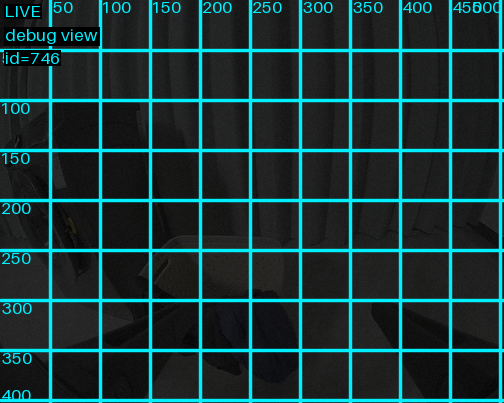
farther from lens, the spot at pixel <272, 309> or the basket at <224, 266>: the basket at <224, 266>
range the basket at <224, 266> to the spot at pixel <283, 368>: 37.6 cm
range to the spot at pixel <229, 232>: 115.6 cm
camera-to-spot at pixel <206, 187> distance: 99.2 cm
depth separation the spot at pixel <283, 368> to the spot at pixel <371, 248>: 59.6 cm
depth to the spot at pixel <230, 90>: 76.3 cm
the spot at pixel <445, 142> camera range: 71.2 cm
